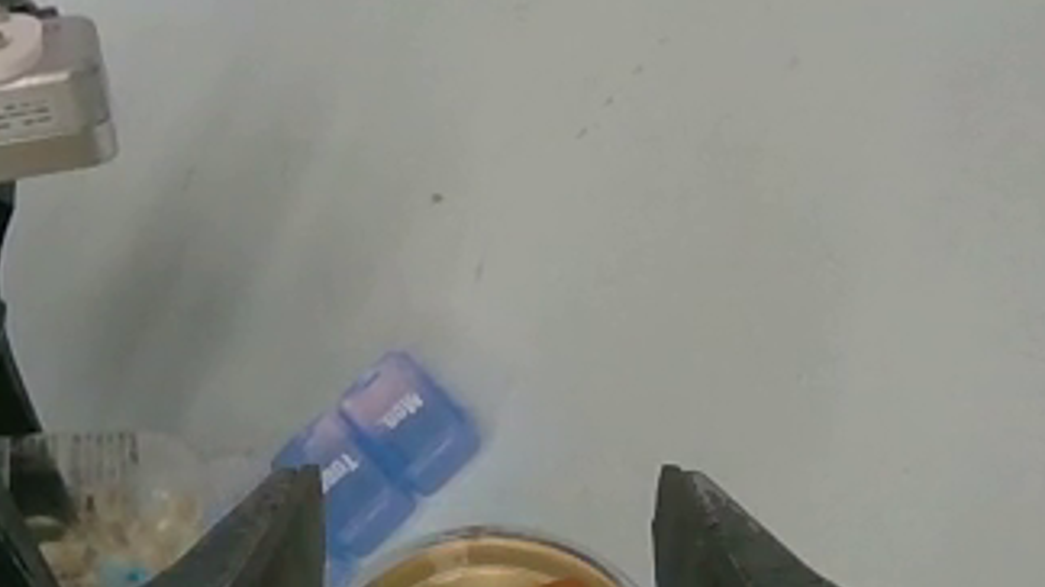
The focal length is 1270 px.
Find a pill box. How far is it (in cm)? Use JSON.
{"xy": [385, 446], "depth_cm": 38.6}
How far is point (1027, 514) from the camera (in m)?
0.349
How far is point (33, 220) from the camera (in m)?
0.497
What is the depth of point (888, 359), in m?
0.378
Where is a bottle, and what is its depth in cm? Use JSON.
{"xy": [127, 504], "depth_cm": 33.9}
